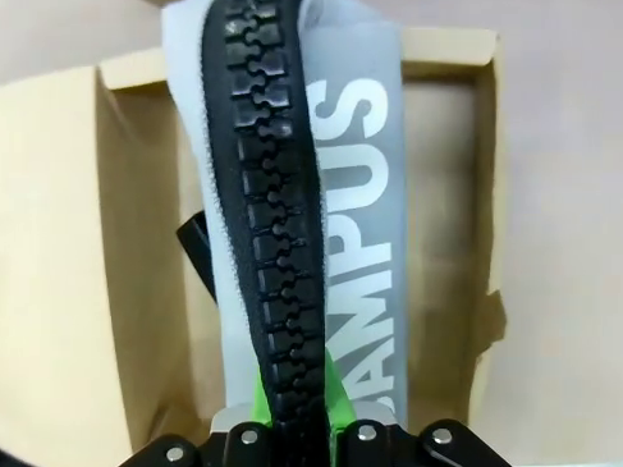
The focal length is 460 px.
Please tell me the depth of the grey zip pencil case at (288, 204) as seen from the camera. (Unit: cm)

About 10.3 cm from the camera.

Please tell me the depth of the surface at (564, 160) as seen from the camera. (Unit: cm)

About 24.5 cm from the camera.

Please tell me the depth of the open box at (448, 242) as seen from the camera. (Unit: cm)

About 26.4 cm from the camera.

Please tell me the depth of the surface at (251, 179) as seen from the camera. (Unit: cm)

About 10.1 cm from the camera.

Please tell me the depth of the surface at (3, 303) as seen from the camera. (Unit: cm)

About 23.3 cm from the camera.

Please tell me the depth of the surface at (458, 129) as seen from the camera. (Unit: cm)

About 25.1 cm from the camera.

